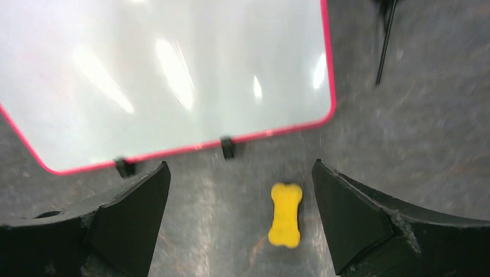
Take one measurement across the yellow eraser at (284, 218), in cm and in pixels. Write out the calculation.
Real size ≈ 6.9 cm
Opposite edges: (283, 244), (286, 184)
Size in pixels = √((286 − 283)² + (244 − 184)²) = 60 px
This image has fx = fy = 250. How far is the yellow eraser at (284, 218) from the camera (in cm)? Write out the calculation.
Distance from the camera = focal length × real size ÷ size in pixels = 250 × 6.9 ÷ 60 = 28.8 cm
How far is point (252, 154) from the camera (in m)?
0.339
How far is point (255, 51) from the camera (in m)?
0.265
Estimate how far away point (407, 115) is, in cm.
30.8
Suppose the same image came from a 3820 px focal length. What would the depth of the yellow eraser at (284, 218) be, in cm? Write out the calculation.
Distance from the camera = focal length × real size ÷ size in pixels = 3820 × 6.9 ÷ 60 = 439.3 cm
